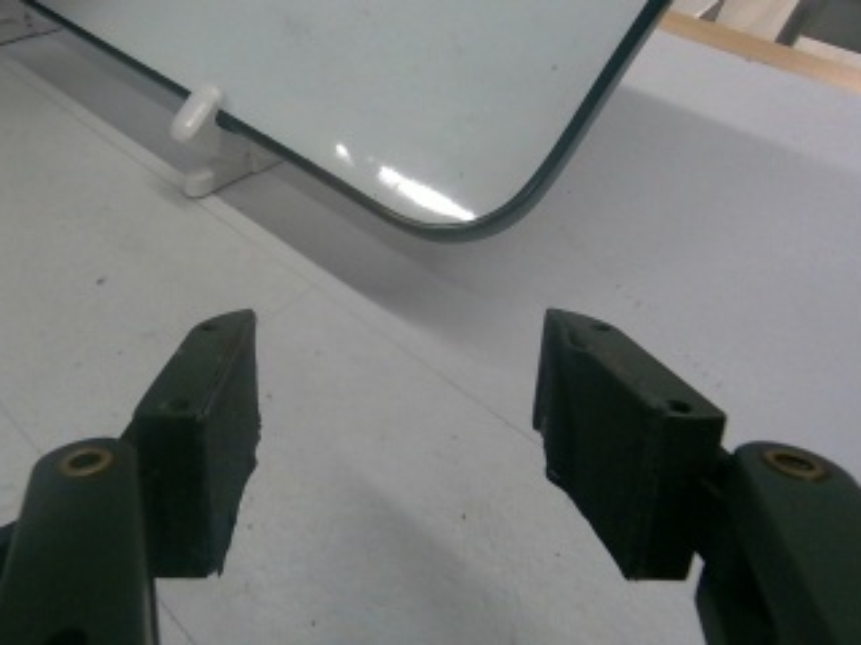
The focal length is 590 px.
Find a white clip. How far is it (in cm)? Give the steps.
Position in the image: (238, 157)
Endpoints: (195, 93), (234, 182)
Span in pixels = sqrt((234 - 195)^2 + (182 - 93)^2) = 97 px
Physical span ≈ 3.6 cm
Depth = focal length * physical span / span in pixels = 590 * 3.6 / 97 = 21.9 cm
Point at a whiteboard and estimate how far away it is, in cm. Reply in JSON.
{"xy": [423, 100], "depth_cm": 17.3}
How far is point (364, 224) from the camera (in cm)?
21.7
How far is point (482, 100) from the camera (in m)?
0.166
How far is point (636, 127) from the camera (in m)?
0.272
